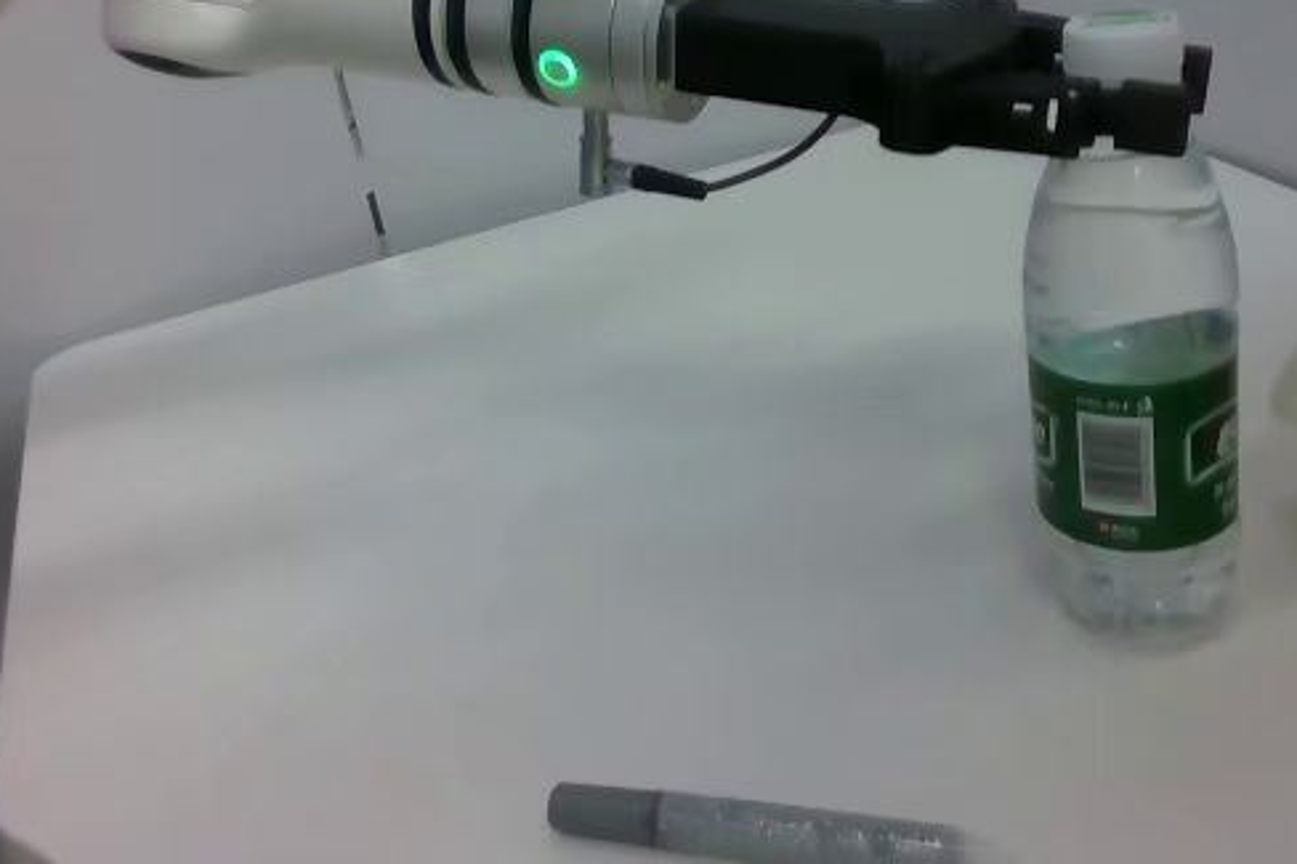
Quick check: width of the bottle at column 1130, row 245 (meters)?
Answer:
Probably around 0.056 m.
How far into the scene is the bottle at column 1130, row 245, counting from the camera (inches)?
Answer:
Somewhere near 17.4 in.
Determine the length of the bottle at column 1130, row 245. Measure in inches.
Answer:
Around 5.6 in long.
